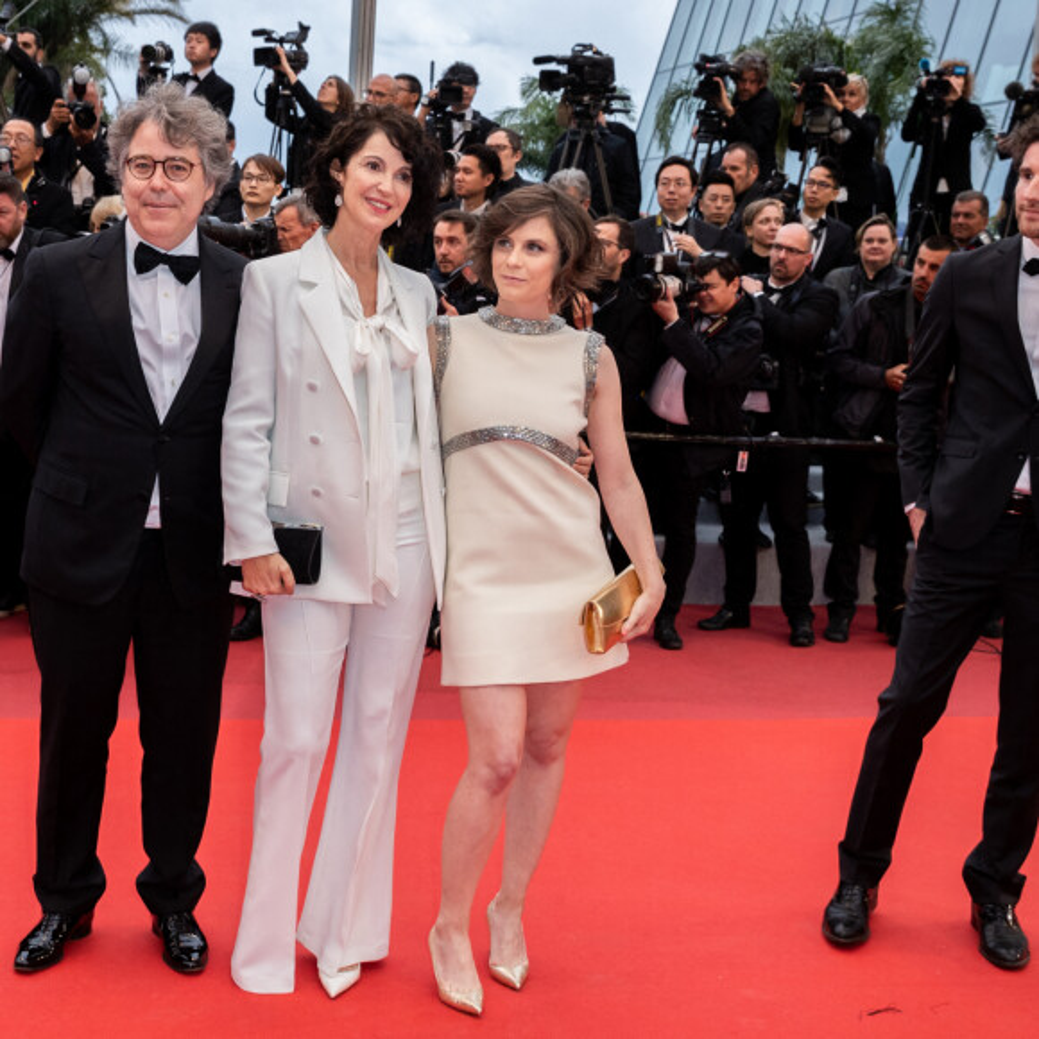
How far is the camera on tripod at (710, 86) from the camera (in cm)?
763.3
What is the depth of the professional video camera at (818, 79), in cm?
772.7
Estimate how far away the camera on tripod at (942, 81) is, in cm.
777.7
